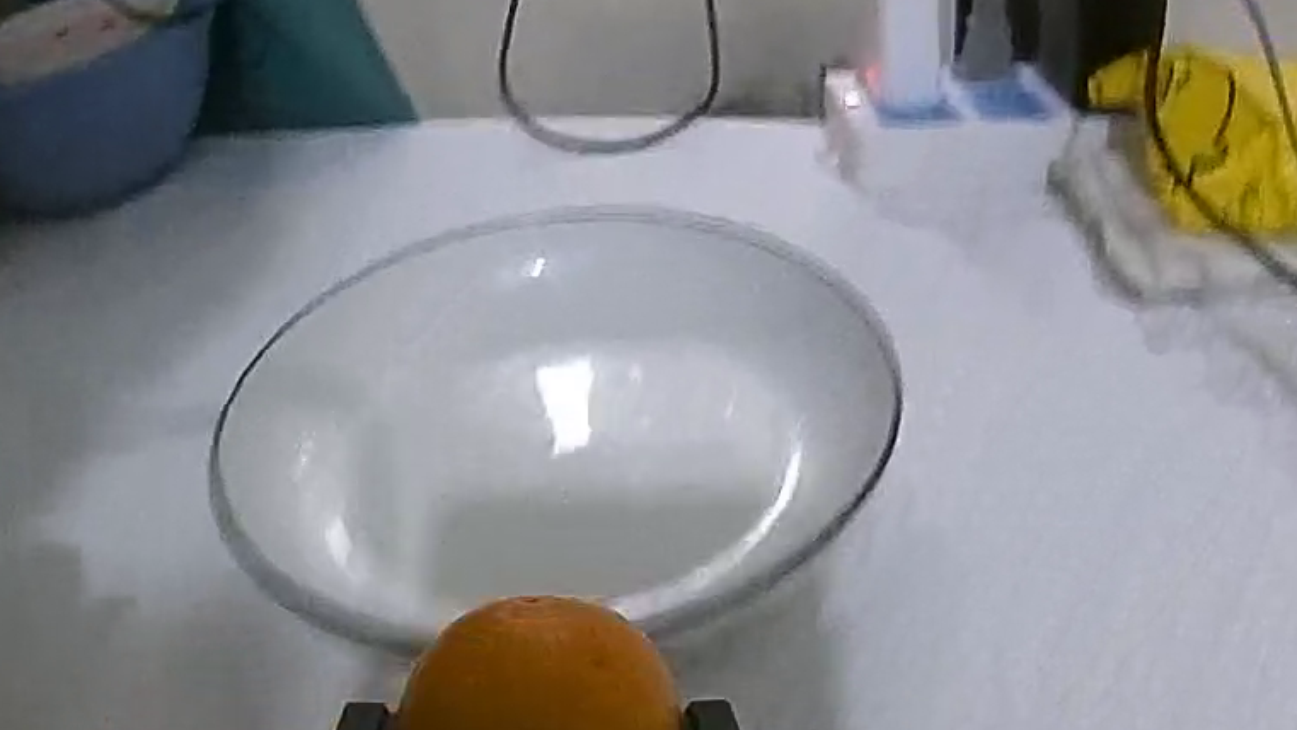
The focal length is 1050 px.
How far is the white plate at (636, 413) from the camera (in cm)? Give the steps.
Actual size ≈ 17.4 cm
Opposite edges: (213, 446), (900, 404)
Size in the image = √((900 - 213)² + (446 - 404)²) = 688 px
Distance from the camera = focal length · actual size / size in the image = 1050 · 17.4 / 688 = 26.6 cm
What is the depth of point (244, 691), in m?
0.239
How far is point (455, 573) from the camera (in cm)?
25.4
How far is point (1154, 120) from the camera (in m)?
0.267
